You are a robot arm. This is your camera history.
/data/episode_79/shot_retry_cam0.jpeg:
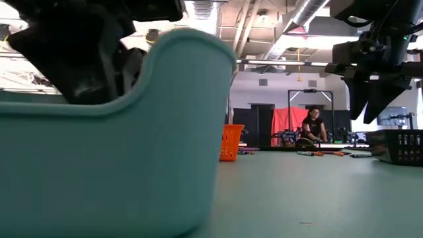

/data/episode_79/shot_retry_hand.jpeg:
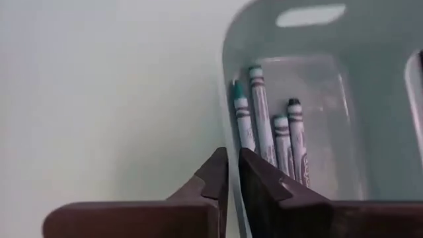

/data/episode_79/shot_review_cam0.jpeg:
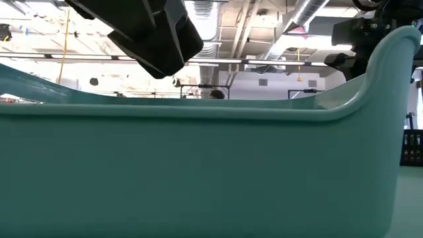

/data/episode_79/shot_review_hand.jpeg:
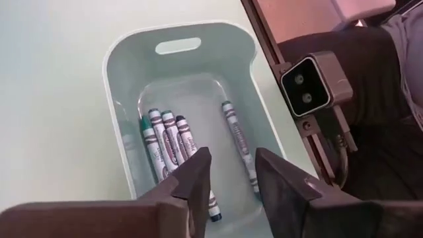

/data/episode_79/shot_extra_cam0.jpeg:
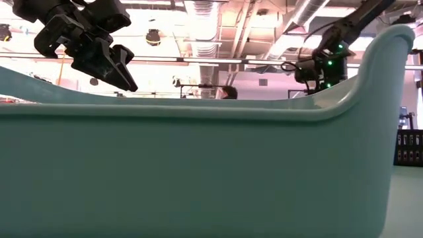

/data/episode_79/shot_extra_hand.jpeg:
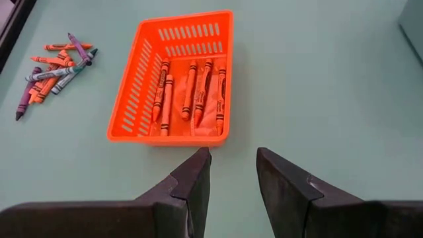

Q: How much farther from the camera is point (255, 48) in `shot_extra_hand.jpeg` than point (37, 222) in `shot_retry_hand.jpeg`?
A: 15.9 centimeters
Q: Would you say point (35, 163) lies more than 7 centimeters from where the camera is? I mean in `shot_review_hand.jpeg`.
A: yes
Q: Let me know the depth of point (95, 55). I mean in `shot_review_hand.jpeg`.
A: ~19.5 centimeters
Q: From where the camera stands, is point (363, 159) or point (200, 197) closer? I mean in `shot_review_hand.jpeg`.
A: point (200, 197)
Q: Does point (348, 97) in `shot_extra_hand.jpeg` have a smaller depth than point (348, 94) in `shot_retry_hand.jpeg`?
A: no
